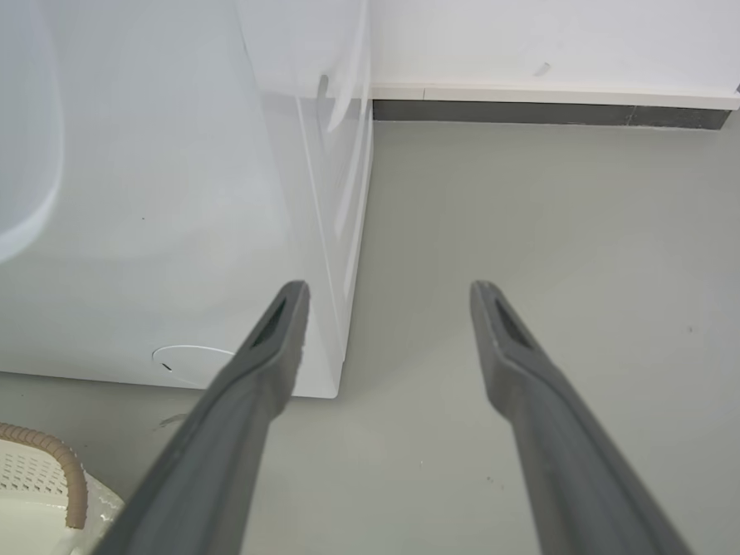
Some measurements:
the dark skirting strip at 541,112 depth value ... 75.3cm
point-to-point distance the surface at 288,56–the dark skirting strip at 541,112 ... 69.1cm
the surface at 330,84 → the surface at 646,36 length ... 61.9cm
